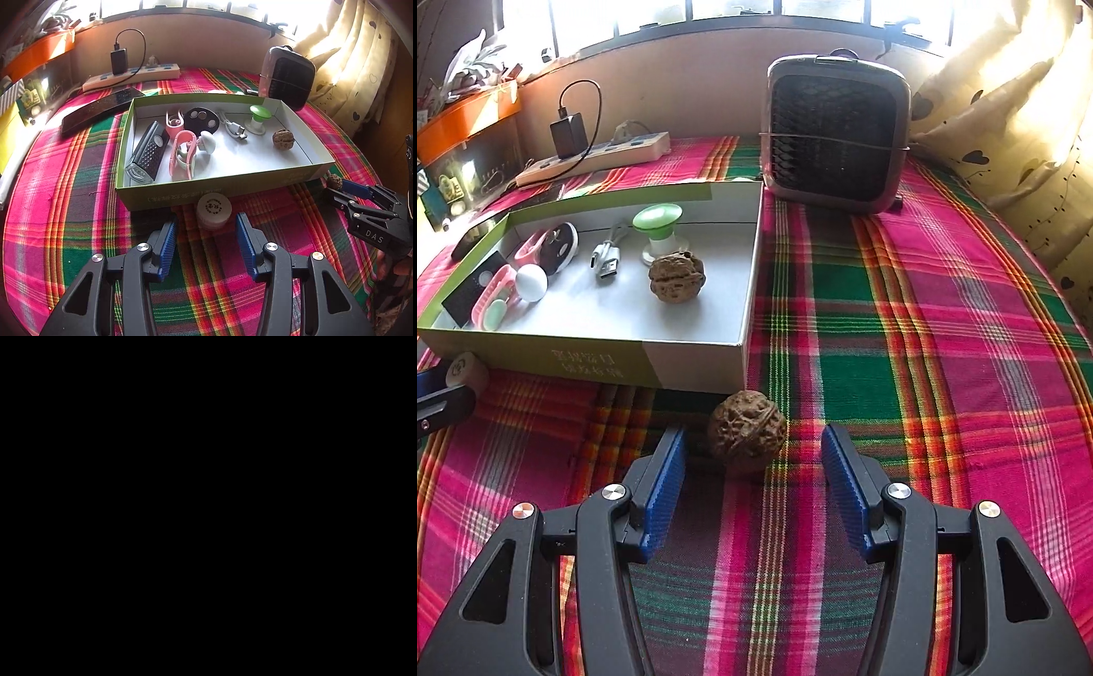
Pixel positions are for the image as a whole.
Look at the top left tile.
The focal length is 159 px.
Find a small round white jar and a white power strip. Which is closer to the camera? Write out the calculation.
Small round white jar: pixel (213, 211), depth ≈ 11.6 cm
White power strip: pixel (131, 76), depth ≈ 28.7 cm
Depths: 11.6 < 28.7
Answer: small round white jar
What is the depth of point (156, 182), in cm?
14.2
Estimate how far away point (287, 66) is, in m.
0.217
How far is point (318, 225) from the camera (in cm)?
13.7
